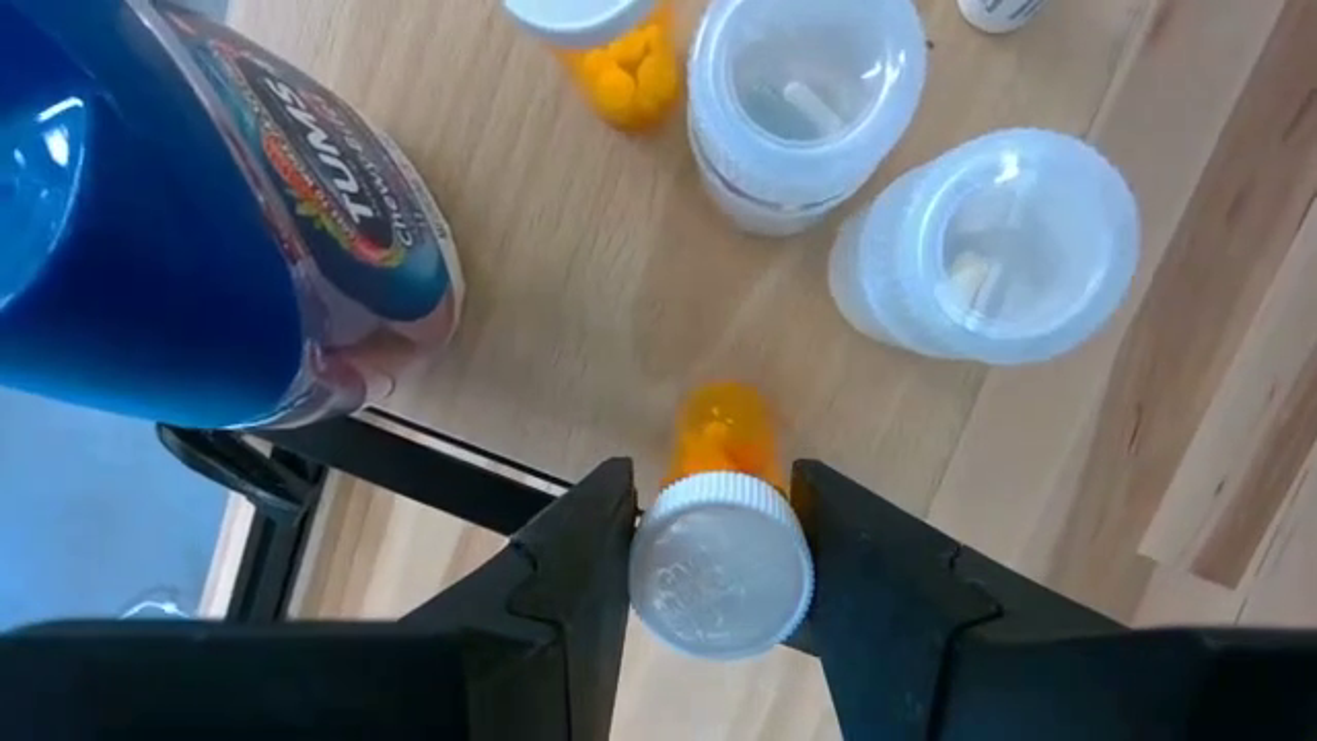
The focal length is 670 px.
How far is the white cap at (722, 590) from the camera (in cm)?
9.0
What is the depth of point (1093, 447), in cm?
28.8
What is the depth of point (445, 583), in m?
0.326
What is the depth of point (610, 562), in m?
0.076
